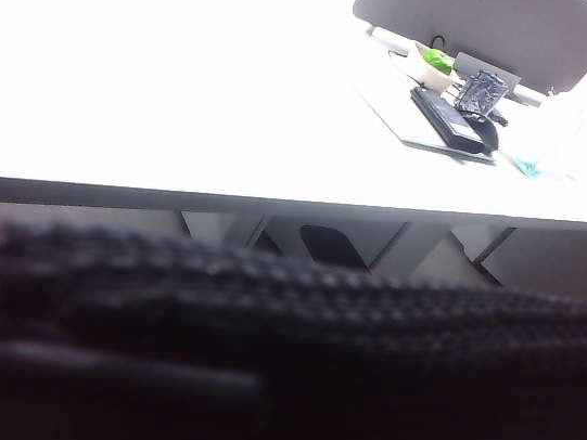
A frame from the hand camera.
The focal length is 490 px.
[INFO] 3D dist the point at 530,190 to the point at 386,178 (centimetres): 46.0
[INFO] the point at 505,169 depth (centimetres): 100.3
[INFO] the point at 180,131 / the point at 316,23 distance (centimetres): 75.2
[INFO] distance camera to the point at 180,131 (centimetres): 51.1
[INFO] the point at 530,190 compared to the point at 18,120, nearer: point at 18,120
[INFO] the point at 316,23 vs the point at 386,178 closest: point at 386,178
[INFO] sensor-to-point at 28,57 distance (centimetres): 47.8
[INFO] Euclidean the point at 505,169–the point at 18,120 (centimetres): 88.7
